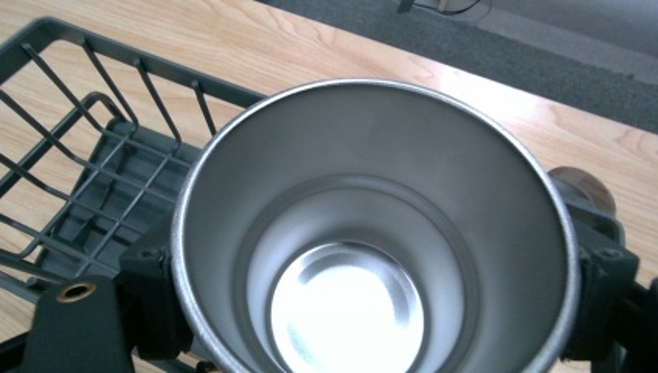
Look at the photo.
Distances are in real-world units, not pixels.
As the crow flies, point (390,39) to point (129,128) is 124.1 cm.
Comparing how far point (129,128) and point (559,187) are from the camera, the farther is point (559,187).
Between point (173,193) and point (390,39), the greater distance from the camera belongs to point (390,39).
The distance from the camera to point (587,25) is 135.2 cm.
